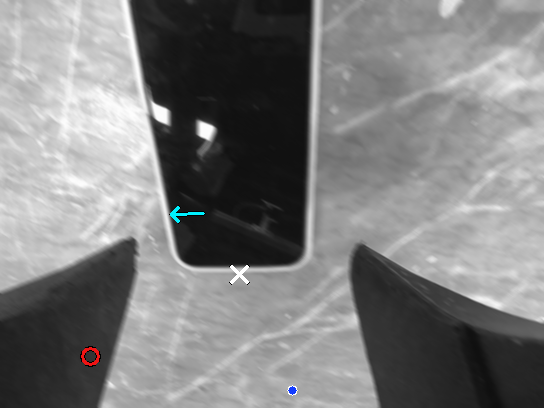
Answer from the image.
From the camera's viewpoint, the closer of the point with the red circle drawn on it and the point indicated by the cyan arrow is the point with the red circle drawn on it.
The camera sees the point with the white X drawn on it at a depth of 22.0 cm.
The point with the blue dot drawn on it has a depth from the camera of 28.2 cm.
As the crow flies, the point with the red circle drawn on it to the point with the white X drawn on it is 11.9 cm.
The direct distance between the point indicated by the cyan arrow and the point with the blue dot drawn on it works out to 18.1 cm.
